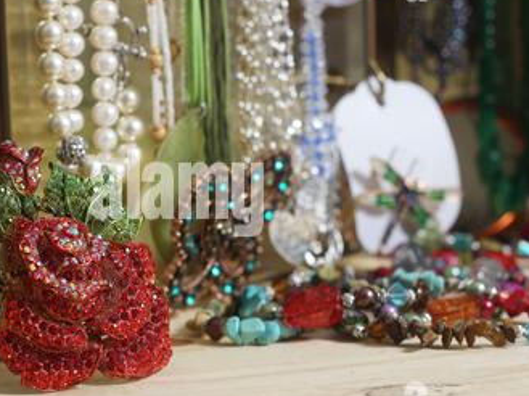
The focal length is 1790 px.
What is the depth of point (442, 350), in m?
0.527
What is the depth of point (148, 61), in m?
0.578
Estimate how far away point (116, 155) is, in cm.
57.3
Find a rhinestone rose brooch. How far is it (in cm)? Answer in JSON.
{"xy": [50, 280], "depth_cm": 47.2}
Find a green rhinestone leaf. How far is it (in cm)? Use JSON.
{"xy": [87, 203], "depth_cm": 49.5}
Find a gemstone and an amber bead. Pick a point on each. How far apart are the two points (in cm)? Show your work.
Gemstone: at (314, 308), depth ≈ 54.0 cm
Amber bead: at (455, 308), depth ≈ 54.8 cm
Difference in the image plane ≈ 4.4 cm
Depth difference = 54.8 - 54.0 = 0.8 cm
Straight-line distance = √(difference in the image plane² + depth difference²) = √(4.4² + 0.8²) = 4.5 cm
